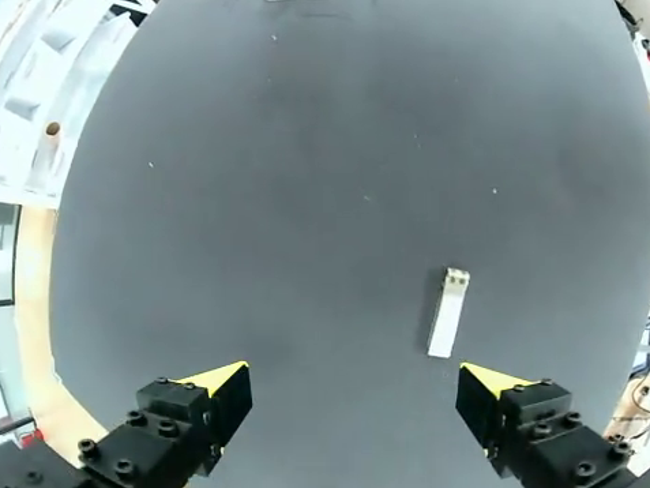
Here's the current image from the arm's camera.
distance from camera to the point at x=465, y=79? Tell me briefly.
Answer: Around 17.5 centimeters.
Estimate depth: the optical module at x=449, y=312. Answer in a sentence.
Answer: It's 16.0 centimeters away.
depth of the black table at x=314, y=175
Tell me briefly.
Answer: 19.0 centimeters from the camera.
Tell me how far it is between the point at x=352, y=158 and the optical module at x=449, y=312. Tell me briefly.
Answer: Around 11.8 centimeters.
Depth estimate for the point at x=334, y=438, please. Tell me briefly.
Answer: 17.1 centimeters.
